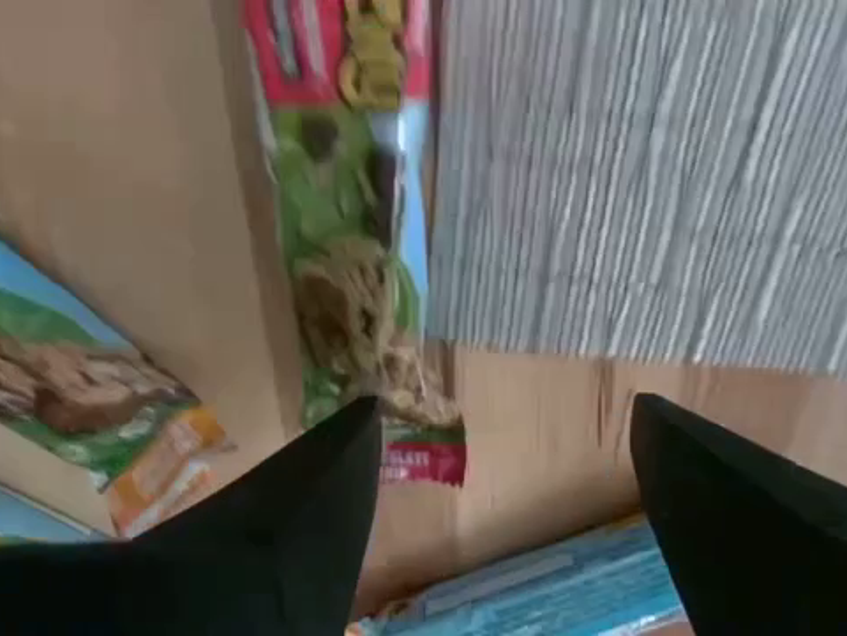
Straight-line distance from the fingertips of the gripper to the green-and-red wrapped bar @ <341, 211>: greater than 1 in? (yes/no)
Yes.

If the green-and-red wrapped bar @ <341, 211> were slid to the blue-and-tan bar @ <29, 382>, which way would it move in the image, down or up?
Down.

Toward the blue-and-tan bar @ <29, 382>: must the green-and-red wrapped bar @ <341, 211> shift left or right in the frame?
Left.

